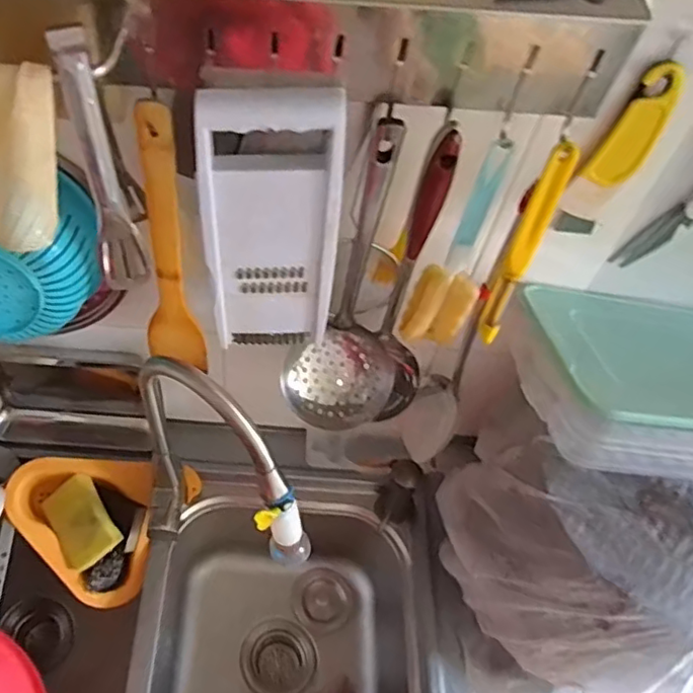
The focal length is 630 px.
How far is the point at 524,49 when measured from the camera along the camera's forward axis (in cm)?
43.4

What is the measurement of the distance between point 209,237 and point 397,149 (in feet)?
0.534

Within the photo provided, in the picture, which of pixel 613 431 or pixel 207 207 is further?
pixel 613 431

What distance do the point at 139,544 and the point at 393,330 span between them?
1.558ft

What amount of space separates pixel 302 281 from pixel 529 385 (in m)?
0.273

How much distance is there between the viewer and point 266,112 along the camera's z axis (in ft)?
1.450

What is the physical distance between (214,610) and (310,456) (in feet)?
1.018

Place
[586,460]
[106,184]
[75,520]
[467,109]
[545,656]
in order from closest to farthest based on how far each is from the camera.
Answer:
[106,184]
[467,109]
[586,460]
[545,656]
[75,520]

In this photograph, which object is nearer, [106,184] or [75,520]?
[106,184]

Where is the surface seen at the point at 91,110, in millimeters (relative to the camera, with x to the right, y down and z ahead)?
(-162, -148, 389)

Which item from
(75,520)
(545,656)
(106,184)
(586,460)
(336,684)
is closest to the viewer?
(106,184)

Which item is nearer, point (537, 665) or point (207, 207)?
point (207, 207)

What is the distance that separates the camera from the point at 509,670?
0.827 m

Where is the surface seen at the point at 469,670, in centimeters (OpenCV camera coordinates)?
(15.2, 41.2, 79.4)

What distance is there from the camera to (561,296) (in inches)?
26.93

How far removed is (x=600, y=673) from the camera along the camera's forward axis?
67.4 cm

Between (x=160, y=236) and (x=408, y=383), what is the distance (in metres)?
0.308

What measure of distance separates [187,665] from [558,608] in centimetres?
54.6

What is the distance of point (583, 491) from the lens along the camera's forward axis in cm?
65.0

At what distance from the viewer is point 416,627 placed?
0.810 meters

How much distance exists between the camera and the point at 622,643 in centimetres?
63.1

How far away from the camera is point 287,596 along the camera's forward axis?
99.5cm

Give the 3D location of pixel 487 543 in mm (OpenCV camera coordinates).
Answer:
(154, 223, 717)
